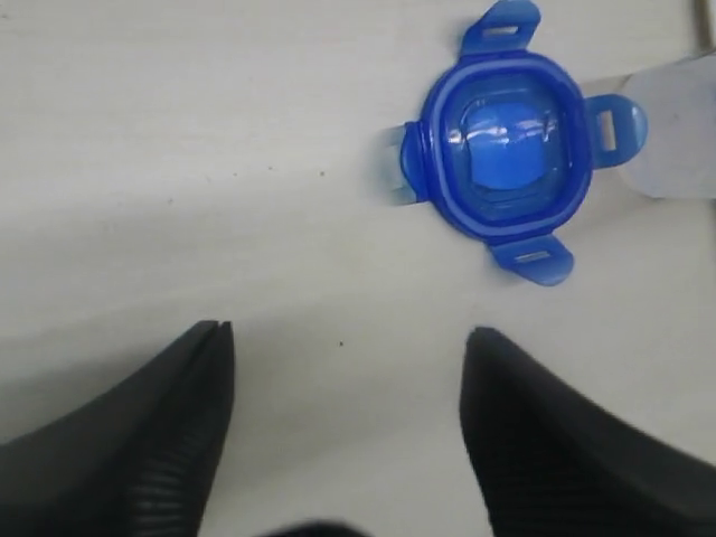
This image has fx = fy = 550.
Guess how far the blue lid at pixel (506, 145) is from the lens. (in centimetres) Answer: Approximately 24.8 centimetres.
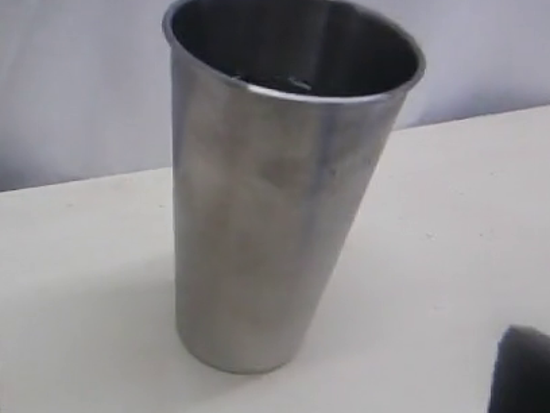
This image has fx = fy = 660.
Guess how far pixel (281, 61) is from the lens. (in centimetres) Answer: Approximately 26.7 centimetres.
